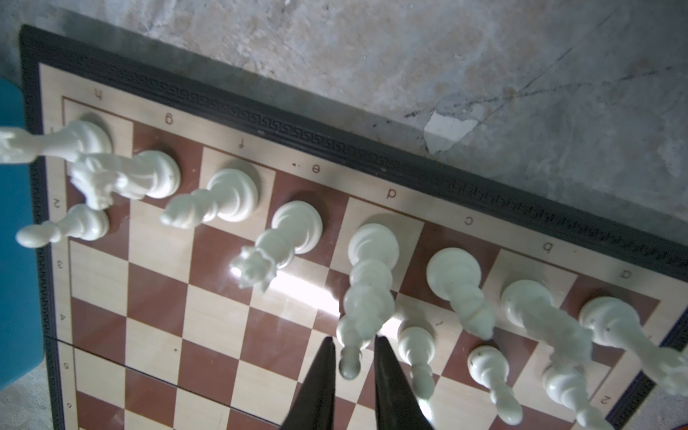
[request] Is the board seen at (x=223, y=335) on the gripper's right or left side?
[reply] left
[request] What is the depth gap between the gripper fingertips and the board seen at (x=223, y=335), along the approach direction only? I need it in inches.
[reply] 0.8
